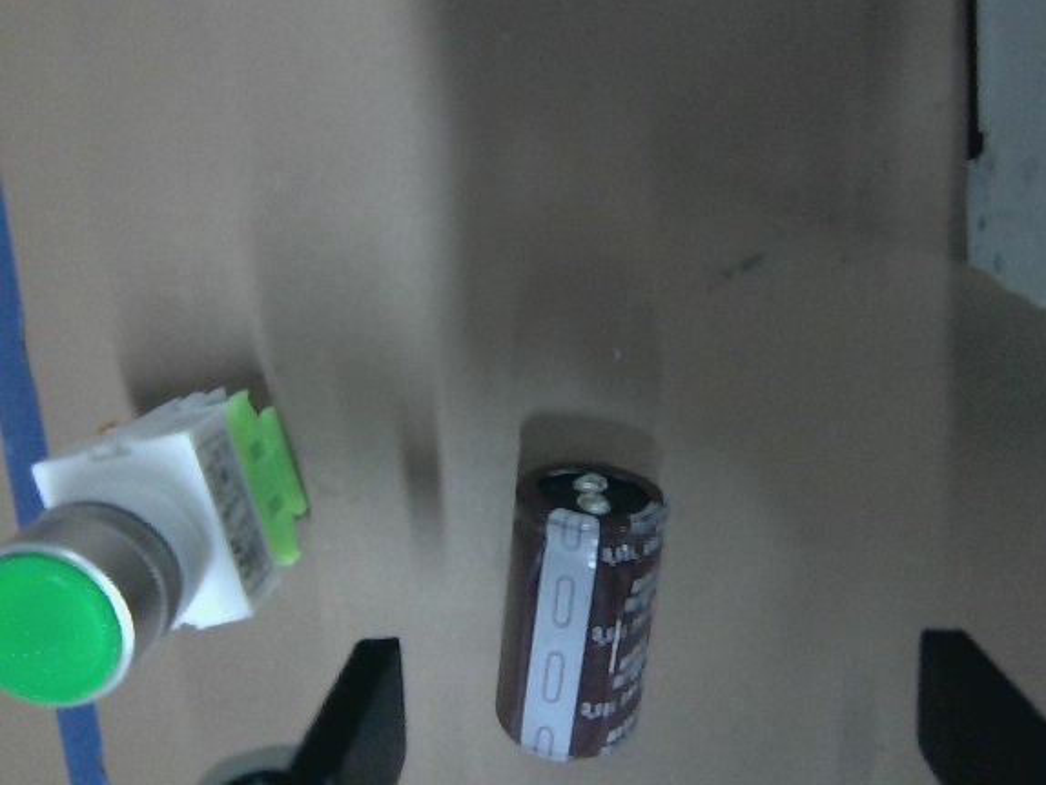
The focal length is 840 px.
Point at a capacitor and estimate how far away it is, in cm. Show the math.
Pixel: (589, 521)
Edges: (508, 603), (649, 621)
Apparent size = sqrt((649 - 508)^2 + (621 - 603)^2) = 142 px
Physical size: about 2.7 cm
Depth = focal length * physical size / apparent size = 840 * 2.7 / 142 = 16.0 cm
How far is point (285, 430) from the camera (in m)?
0.177
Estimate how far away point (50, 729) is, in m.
0.196
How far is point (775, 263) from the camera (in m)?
0.167
